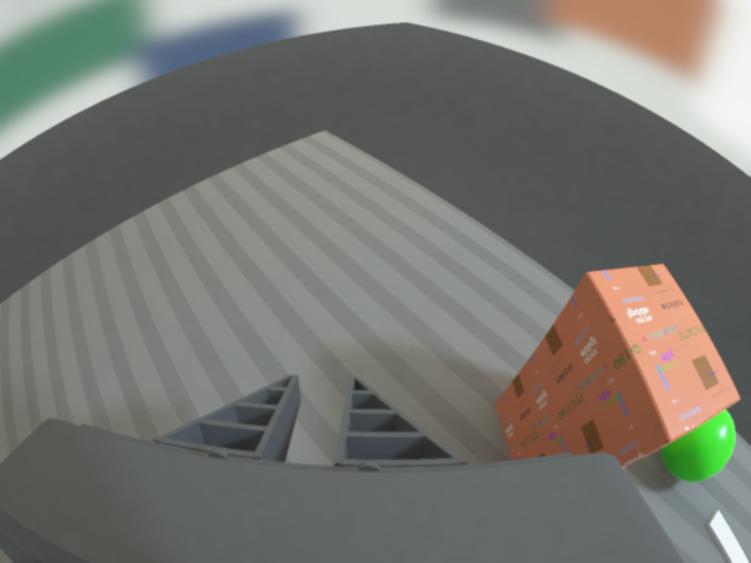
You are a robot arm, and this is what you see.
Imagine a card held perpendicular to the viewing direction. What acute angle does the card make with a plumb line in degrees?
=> 49°
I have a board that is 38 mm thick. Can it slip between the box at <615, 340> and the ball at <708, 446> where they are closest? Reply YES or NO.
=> YES
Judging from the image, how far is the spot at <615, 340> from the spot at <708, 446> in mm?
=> 169 mm
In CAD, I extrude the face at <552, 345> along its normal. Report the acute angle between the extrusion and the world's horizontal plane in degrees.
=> 0°
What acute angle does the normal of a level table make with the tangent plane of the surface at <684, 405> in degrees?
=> 90°
